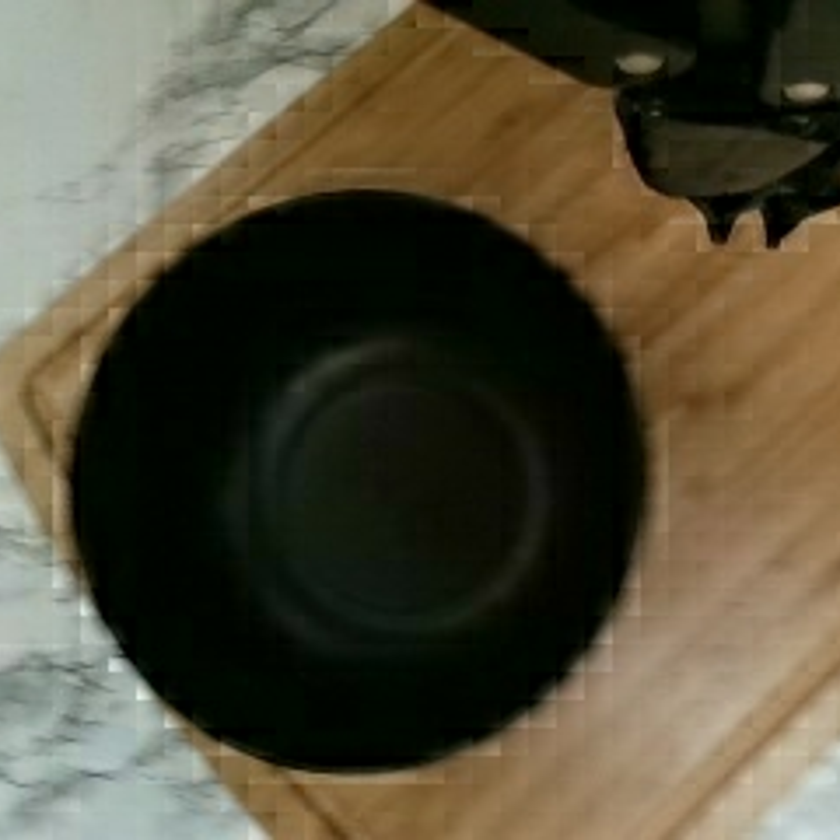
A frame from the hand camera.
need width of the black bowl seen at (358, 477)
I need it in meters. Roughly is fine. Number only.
0.16
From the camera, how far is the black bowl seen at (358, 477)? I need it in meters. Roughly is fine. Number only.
0.38
